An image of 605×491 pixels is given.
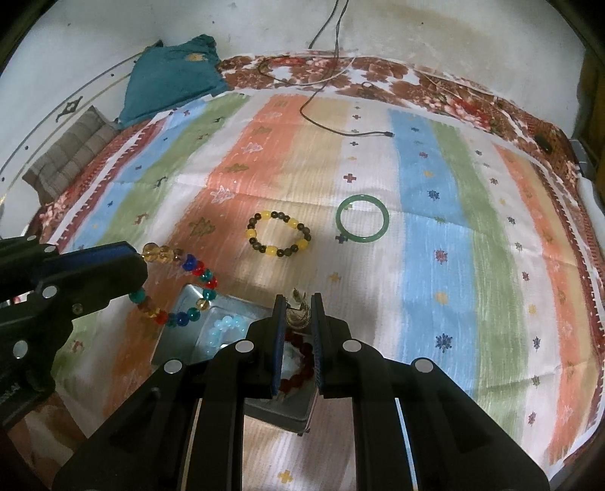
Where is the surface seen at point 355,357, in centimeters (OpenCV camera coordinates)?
(1.8, 3.7, 7.2)

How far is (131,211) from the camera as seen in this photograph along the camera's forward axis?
1.110ft

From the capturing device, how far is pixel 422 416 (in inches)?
1.79

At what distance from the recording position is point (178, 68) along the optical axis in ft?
1.886

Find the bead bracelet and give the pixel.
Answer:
(178, 291)

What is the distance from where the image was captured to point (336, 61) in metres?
0.664

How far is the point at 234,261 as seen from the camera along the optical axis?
281mm

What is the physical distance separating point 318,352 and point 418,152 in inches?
17.95

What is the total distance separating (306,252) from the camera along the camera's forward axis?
28.9 centimetres

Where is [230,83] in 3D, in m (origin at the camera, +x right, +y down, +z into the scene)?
(-0.251, -0.573, 0.637)

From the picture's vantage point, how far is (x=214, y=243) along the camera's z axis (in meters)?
0.294

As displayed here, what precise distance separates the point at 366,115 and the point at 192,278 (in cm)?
50.7

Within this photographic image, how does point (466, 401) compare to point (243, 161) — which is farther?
point (243, 161)

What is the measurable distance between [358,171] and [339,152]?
6.0 centimetres

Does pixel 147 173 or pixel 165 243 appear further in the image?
pixel 147 173

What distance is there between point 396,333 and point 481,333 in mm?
127

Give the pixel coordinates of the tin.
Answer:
[197, 302]

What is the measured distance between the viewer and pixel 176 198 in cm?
34.3

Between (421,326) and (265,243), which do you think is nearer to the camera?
(421,326)
